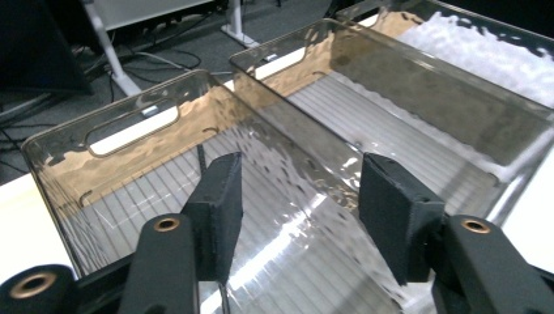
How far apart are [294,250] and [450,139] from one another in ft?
0.722

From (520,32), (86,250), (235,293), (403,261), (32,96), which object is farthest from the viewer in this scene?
(32,96)

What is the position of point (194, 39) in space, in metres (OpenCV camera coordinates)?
(-0.538, -0.758, 1.827)

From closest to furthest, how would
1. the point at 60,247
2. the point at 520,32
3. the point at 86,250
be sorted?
the point at 86,250 → the point at 60,247 → the point at 520,32

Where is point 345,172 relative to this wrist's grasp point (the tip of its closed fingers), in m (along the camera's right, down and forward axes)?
(0.046, 0.004, 0.116)

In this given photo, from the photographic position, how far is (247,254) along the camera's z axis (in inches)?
9.09

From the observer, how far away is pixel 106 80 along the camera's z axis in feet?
4.972

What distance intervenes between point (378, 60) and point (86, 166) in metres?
0.325

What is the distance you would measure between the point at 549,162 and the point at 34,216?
20.65 inches

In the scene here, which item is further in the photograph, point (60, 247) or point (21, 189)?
point (21, 189)

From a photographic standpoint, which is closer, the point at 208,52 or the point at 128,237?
the point at 128,237

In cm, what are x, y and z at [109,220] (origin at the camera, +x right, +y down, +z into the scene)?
(-14.7, 5.5, 24.6)

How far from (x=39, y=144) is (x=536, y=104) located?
0.412m

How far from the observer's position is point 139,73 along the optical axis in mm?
1574

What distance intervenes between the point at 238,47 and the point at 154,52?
50.7cm

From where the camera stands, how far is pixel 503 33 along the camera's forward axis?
365mm

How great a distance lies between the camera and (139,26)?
1.759m

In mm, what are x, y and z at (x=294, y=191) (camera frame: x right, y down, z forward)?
(15, 30, 249)

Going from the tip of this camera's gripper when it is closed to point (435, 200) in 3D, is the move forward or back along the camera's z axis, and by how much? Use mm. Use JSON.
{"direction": "back", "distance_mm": 43}

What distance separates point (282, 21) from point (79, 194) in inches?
83.65

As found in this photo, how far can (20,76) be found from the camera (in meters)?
1.182

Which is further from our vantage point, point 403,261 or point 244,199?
point 244,199

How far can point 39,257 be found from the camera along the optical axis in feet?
0.756

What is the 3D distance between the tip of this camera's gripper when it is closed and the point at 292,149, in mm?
108

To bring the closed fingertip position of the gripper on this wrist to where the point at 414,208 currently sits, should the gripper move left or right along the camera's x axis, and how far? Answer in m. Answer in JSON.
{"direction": "right", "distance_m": 0.025}

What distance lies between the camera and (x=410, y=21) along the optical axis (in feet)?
1.445

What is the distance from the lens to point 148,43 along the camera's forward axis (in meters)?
1.766
